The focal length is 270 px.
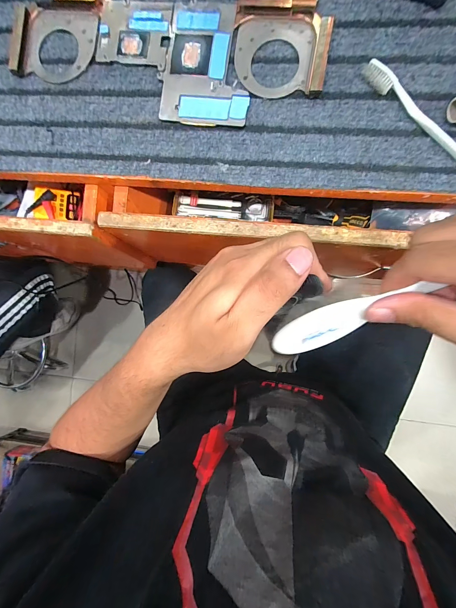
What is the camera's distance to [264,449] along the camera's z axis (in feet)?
0.868

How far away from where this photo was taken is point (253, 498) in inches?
8.76

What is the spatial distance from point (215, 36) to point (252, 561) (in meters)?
0.489

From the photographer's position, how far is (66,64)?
330 mm

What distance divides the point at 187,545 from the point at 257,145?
1.203ft

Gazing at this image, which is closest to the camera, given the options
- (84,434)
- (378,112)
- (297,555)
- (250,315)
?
(250,315)

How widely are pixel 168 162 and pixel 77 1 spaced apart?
20.8 centimetres

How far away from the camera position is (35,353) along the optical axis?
1.134 m

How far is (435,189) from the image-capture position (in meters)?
0.278

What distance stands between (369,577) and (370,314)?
0.184 m

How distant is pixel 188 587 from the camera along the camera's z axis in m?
0.156

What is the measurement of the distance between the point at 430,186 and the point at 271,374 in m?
0.354

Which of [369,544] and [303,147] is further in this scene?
[303,147]

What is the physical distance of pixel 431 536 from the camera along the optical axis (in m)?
0.209

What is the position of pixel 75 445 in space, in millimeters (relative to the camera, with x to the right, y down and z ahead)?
(-154, 145, 254)

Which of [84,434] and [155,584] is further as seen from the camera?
[84,434]

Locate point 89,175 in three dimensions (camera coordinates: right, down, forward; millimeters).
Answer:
(-162, -147, 323)

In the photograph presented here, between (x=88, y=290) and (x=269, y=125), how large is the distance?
1.027 meters

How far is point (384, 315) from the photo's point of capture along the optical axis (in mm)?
166

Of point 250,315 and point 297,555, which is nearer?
point 250,315

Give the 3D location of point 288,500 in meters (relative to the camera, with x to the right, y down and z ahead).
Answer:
(0.056, 0.185, 0.231)

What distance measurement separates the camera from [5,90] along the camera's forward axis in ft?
1.108

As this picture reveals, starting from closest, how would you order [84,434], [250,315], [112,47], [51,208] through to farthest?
[250,315] → [84,434] → [112,47] → [51,208]
